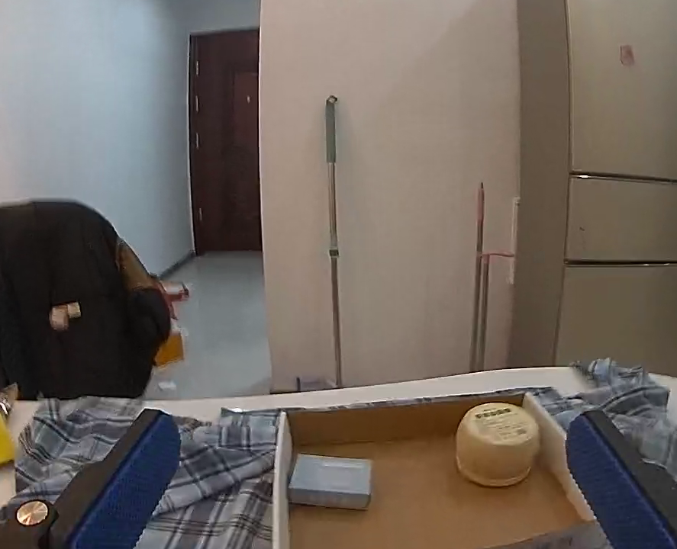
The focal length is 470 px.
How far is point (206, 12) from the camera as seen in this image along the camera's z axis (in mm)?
3926

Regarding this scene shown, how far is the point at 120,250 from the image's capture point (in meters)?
1.381

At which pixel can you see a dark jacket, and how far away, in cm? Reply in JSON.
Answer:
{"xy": [57, 298], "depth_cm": 126.6}

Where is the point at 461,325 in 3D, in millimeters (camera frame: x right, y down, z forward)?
(471, 199, 1756)

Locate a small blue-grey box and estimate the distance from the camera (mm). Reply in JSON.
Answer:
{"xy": [330, 479], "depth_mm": 352}

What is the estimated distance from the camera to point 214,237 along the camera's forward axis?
449.0cm

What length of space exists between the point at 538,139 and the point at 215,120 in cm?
352.3

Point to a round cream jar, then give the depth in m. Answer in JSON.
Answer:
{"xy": [496, 444], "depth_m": 0.346}

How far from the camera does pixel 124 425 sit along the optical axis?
438 mm

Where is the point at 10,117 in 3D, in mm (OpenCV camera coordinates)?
(-1565, -733, 1727)

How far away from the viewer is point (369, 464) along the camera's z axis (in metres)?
0.370

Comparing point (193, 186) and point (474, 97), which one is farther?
point (193, 186)

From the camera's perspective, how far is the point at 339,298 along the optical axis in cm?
175.3

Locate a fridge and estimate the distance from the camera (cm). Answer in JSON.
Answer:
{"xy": [634, 144], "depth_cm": 109.7}

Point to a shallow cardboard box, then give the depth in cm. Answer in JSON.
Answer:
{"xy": [543, 547], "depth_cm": 25.5}

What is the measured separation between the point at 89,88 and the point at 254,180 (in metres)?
2.047

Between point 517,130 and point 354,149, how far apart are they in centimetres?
60.4

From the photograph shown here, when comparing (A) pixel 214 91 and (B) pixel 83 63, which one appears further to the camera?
(A) pixel 214 91

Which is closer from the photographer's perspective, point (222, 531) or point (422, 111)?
point (222, 531)

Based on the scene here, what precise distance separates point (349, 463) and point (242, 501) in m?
0.096

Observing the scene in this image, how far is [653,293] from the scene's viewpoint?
1.204 m

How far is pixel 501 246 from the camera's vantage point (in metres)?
1.684
